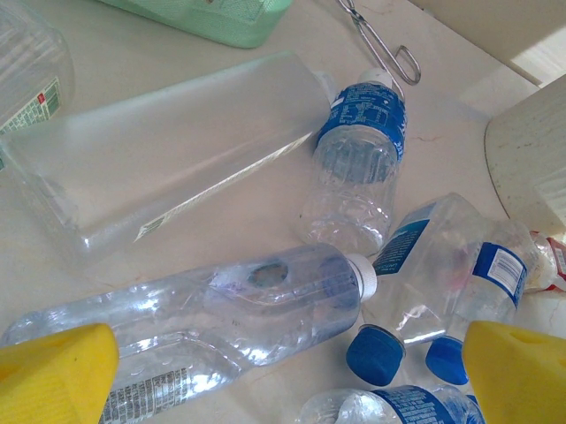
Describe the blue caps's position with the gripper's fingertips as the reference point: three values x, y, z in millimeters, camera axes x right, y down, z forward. (53, 49, 110)
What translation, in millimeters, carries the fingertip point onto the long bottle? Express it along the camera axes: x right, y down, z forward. (-14, 8, 67)
